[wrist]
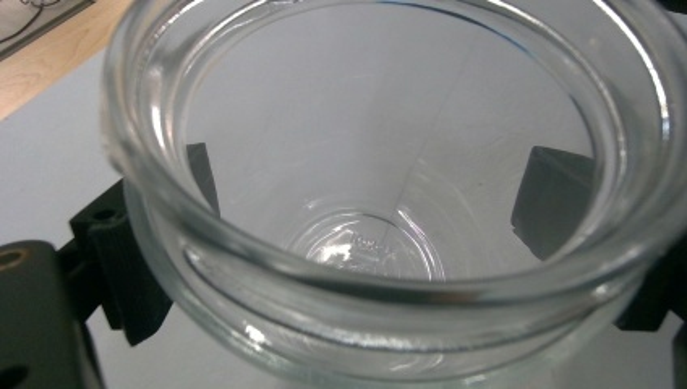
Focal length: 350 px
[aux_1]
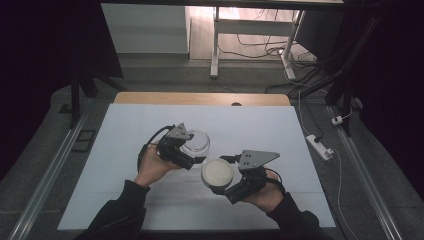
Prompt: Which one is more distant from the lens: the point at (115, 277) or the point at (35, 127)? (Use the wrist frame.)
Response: The point at (35, 127).

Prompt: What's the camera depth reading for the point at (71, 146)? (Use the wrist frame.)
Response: About 10.0 inches.

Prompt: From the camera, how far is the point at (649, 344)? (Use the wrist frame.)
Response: About 7.5 inches.

